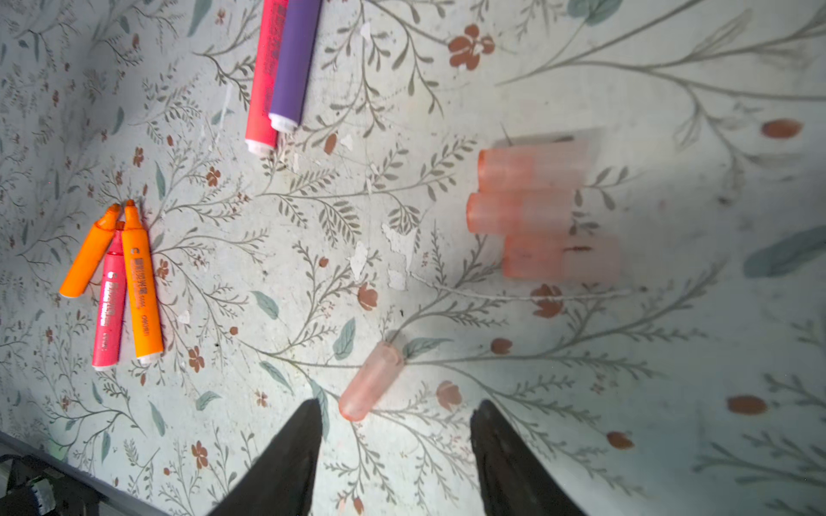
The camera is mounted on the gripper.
**Question:** If the goal is to get the capped pink pen at (263, 75) nearer the photo's vertical midline, should I tap its right or left side?
**Answer:** Left

**Question:** If the screen darkens row by row starting at the top, which of the lone pinkish pen cap at (371, 386) or the capped pink pen at (263, 75) goes dark first?
**Answer:** The capped pink pen

